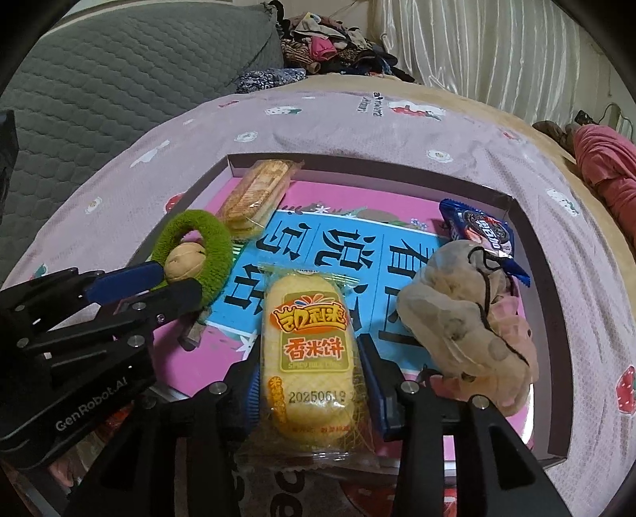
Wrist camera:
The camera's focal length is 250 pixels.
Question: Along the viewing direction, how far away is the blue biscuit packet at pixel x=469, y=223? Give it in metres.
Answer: ~0.154 metres

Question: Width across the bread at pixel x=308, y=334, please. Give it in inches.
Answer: ~1.4 inches

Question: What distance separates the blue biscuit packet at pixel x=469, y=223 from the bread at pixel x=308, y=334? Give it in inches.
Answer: ~5.7 inches

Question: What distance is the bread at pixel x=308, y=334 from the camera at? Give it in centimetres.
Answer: ~9.9 centimetres

